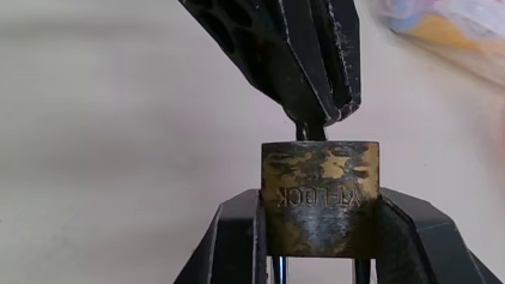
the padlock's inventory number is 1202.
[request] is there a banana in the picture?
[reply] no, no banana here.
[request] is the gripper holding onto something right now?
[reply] yes, it has a worn brass padlock between its jaws.
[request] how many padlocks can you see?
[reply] there is one padlock.
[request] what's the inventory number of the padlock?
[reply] it's 1202.
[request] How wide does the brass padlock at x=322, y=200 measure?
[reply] about 23 mm
